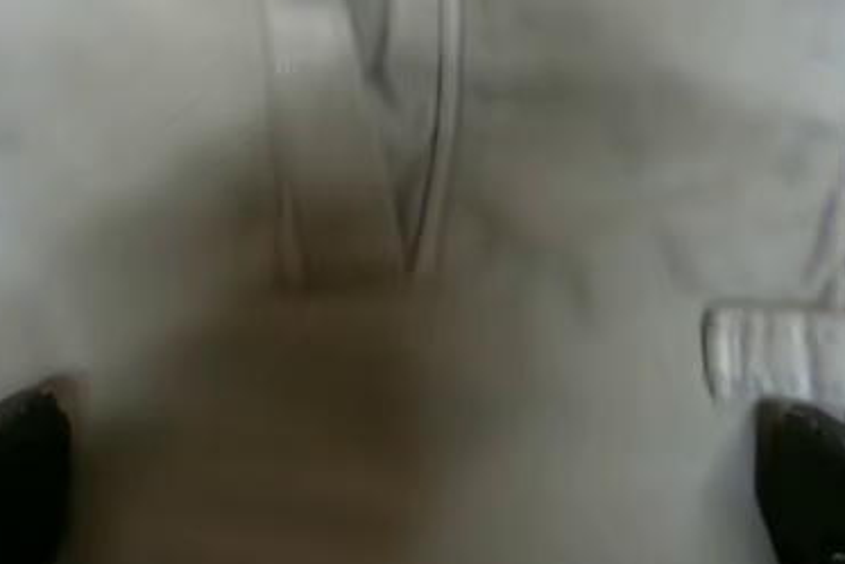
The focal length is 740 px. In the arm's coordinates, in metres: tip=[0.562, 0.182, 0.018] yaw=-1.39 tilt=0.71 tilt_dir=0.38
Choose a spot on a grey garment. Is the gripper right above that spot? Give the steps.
Grey garment: at (286, 127)
Where the gripper would land: (414, 434)
Error right in the image ≈ -0.018 m
Error up in the image ≈ 0.041 m
Image right, in the arm's axes = (cos(yaw), sin(yaw)) = (cos(-1.39), sin(-1.39)) = (0.180, -0.984)
Image up, in the arm's axes = (-sin(yaw), cos(yaw)) = (0.984, 0.180)
Move = error right · image right + error up · image up = -0.018 · (0.180, -0.984) + 0.041 · (0.984, 0.180) = (0.037, 0.025) m
Goal = tip + move = (0.562, 0.182) + (0.037, 0.025) = (0.599, 0.207) m
Length of the move = √(0.037² + 0.025²) = 0.045 m
Lined up (within 0.02 m)? 0.045 ≥ 0.02, so no
